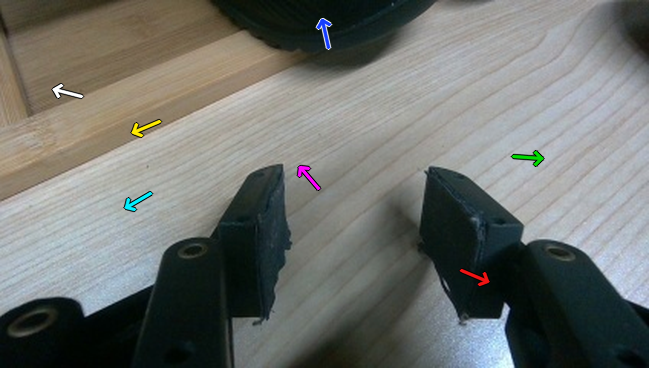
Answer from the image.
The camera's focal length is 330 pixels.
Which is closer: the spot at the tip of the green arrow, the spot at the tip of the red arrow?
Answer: spot at the tip of the red arrow
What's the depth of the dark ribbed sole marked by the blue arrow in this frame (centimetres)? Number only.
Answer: 11.6
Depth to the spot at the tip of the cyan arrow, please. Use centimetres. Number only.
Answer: 11.3
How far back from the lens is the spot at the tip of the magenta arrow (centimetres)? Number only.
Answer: 12.1
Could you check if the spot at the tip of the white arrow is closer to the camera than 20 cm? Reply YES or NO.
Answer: YES
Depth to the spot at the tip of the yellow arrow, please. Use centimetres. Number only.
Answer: 12.3
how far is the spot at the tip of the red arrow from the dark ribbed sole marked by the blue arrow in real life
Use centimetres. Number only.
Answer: 9.7
